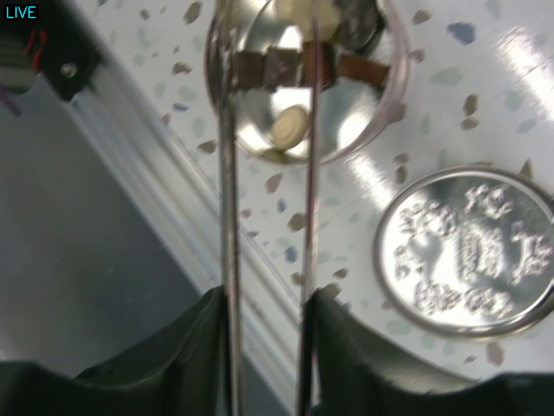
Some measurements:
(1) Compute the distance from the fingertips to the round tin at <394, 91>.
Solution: 0.199 m.
